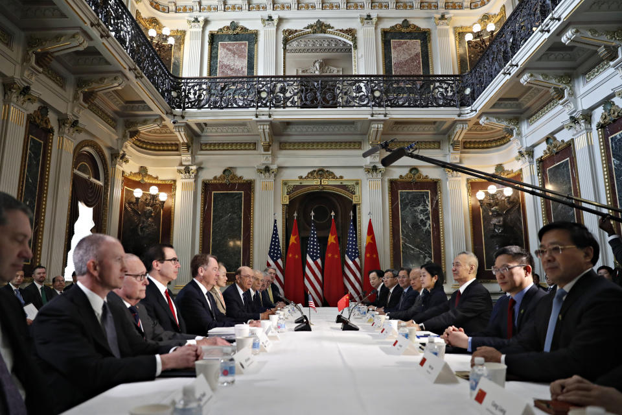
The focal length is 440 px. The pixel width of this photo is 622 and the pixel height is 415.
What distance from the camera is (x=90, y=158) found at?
7797mm

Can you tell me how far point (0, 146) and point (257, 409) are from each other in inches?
221

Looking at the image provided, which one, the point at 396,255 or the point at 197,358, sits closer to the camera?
the point at 197,358

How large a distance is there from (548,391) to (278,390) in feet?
3.18

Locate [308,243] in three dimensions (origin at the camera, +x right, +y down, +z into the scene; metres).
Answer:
(-0.05, 0.76, 9.18)

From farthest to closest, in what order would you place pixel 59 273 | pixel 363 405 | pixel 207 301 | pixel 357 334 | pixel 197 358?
pixel 59 273, pixel 207 301, pixel 357 334, pixel 197 358, pixel 363 405

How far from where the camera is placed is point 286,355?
94.0 inches

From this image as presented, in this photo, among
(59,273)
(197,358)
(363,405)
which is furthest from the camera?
(59,273)

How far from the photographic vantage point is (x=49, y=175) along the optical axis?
6.32m

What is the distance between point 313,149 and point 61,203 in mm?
5109

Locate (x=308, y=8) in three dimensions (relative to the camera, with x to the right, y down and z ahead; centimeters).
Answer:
(-5, -479, 1055)

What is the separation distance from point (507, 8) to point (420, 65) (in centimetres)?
210

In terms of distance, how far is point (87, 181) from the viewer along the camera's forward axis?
25.0ft

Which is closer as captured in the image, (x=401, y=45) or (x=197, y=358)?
(x=197, y=358)

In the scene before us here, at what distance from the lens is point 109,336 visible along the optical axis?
2.04 metres

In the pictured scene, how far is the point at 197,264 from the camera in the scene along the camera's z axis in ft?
13.7

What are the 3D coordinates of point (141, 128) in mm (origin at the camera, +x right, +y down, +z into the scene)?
(-3309, -1537, 8531)

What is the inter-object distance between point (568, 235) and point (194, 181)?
329 inches

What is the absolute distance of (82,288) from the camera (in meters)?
1.91

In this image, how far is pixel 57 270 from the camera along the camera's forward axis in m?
6.43

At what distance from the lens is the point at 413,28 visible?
10312 mm

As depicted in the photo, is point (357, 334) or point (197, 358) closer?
point (197, 358)

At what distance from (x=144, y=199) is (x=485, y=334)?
782 centimetres
